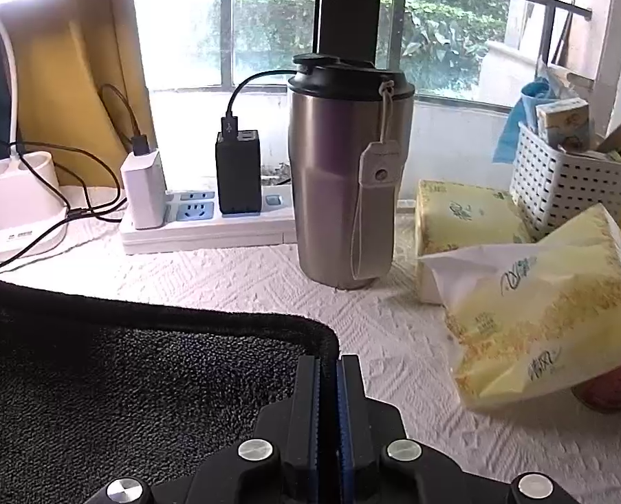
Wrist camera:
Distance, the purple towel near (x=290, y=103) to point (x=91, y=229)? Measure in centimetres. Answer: not in the image
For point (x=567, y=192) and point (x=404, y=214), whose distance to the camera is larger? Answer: point (x=404, y=214)
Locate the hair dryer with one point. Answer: not in this picture
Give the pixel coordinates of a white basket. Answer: (x=571, y=180)
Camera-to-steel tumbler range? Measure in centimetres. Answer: 26.9 cm
